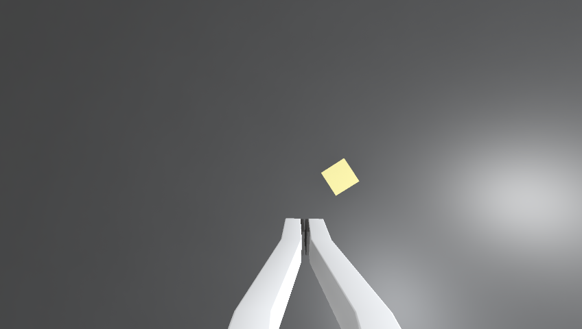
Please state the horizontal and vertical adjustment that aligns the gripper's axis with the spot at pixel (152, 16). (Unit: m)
Translate 0.179 metres to the left and 0.163 metres up.
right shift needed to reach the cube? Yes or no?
Yes
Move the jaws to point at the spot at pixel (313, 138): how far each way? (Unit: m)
That's 0.017 metres to the right and 0.029 metres up.
